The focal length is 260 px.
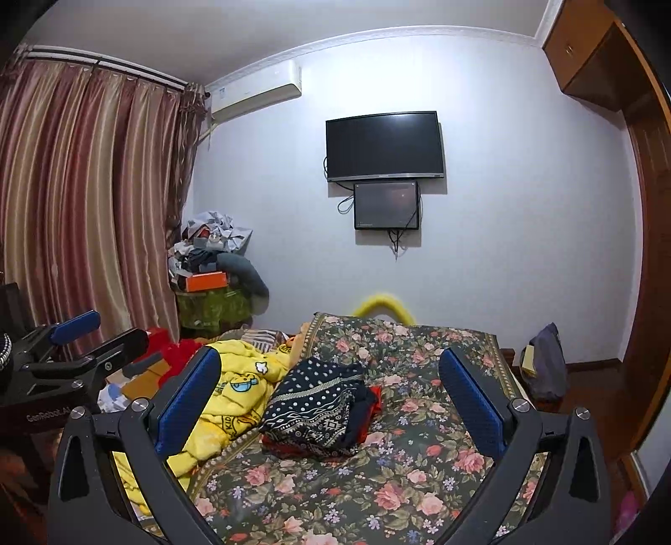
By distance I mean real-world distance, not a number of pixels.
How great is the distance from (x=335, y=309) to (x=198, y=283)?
0.92m

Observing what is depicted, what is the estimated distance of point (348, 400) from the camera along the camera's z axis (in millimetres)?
498

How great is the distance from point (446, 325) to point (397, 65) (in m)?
1.77

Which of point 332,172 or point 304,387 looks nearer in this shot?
point 304,387

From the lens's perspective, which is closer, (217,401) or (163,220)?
(217,401)

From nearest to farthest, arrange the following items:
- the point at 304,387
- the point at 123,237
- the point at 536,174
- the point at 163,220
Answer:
1. the point at 304,387
2. the point at 536,174
3. the point at 123,237
4. the point at 163,220

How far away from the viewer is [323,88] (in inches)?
58.18

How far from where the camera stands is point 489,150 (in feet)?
3.94

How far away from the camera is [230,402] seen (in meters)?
0.55

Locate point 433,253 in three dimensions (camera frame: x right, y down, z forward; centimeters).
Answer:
(62.7, -14.1, 145.8)

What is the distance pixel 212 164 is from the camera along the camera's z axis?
192.0 centimetres

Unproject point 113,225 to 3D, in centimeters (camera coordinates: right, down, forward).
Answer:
(-144.6, -34.8, 127.1)

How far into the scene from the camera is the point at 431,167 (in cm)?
130.4

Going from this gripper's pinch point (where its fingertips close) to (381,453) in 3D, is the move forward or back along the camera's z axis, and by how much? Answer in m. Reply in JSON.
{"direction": "forward", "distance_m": 0.267}

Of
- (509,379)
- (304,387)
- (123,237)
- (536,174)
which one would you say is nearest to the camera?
(304,387)

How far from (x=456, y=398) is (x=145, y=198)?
2078 millimetres

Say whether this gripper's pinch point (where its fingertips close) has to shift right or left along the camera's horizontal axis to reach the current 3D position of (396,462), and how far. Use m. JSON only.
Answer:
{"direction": "right", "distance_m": 0.121}

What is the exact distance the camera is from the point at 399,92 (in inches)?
51.70

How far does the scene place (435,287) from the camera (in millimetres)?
1486

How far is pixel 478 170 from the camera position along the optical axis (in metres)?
1.26

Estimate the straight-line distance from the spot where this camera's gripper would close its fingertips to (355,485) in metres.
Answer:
0.35

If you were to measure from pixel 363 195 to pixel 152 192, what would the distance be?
1546 millimetres

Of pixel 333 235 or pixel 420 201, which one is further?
pixel 333 235

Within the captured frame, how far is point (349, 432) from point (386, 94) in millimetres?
1777

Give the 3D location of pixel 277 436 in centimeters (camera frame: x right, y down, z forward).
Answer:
(-10.1, 31.9, 44.1)

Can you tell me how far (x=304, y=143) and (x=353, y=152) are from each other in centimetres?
39.3

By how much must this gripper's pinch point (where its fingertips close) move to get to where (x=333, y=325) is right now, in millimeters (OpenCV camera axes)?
(16, 130, 764)
